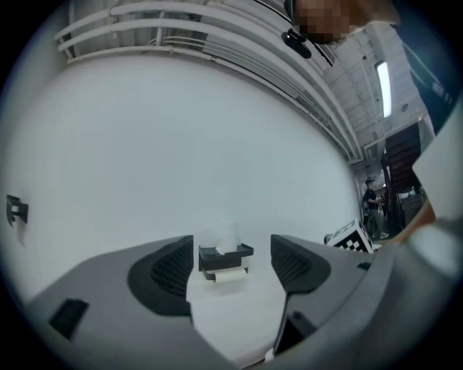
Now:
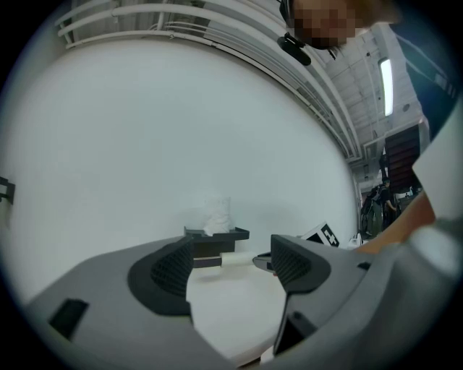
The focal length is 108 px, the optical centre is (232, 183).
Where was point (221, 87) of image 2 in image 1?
[223, 107]
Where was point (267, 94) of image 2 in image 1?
[267, 108]
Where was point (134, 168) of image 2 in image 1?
[151, 198]
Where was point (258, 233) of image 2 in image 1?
[262, 246]
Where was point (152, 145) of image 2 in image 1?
[165, 175]
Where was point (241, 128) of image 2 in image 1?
[244, 151]
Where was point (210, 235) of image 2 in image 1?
[222, 254]
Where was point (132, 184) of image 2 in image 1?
[151, 212]
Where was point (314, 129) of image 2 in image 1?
[314, 137]
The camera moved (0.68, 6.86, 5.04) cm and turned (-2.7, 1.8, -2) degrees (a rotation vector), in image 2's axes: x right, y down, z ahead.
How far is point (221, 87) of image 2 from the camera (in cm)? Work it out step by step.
Same point in image 1: (223, 107)
Lens distortion: too large to triangulate
Depth by eye ≈ 49.6 cm
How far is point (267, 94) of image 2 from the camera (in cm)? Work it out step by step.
Same point in image 1: (267, 108)
Lens distortion: too large to triangulate
Depth by eye ≈ 71.8 cm
